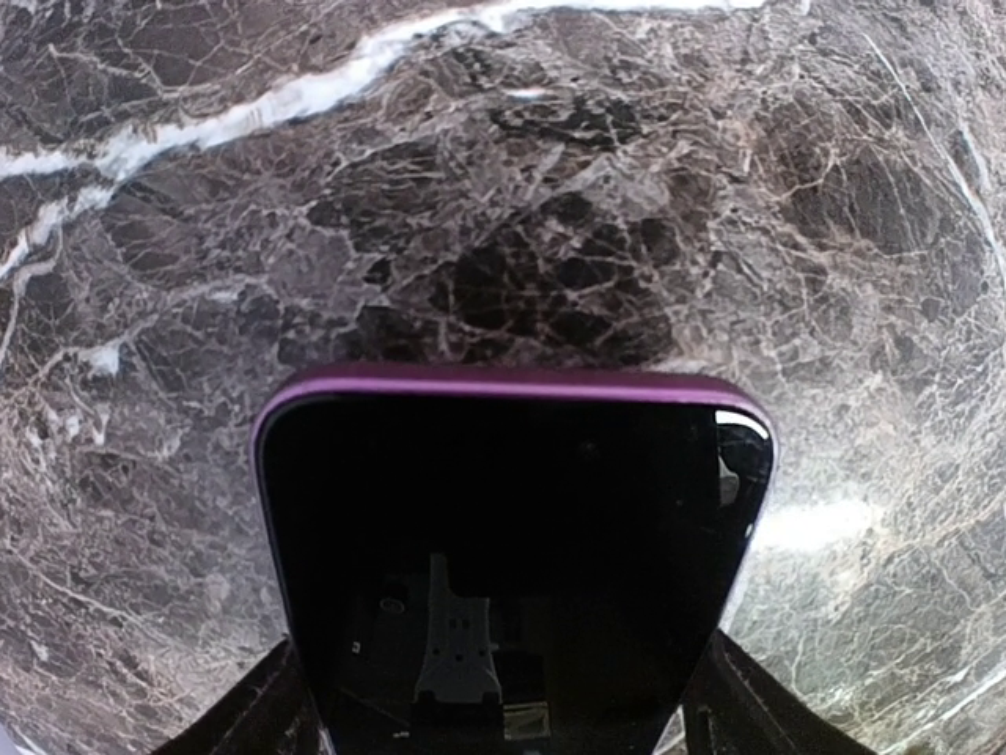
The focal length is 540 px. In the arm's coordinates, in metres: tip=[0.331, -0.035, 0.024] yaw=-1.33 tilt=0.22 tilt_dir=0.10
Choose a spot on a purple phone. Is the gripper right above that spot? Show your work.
Purple phone: at (508, 546)
Spot straight below the gripper: (503, 664)
Offset right in the image ≈ 0.001 m
Offset up in the image ≈ 0.030 m
Image right, in the arm's axes = (cos(yaw), sin(yaw)) = (cos(-1.33), sin(-1.33)) = (0.238, -0.971)
Image up, in the arm's axes = (-sin(yaw), cos(yaw)) = (0.971, 0.238)
Move = offset right × image right + offset up × image up = 0.001 × (0.238, -0.971) + 0.030 × (0.971, 0.238) = (0.029, 0.006) m
Goal = tip + move = (0.331, -0.035) + (0.029, 0.006) = (0.360, -0.029) m
Length of the move = √(0.029² + 0.006²) = 0.030 m
Lined up (within 0.02 m)? 0.030 ≥ 0.02, so no
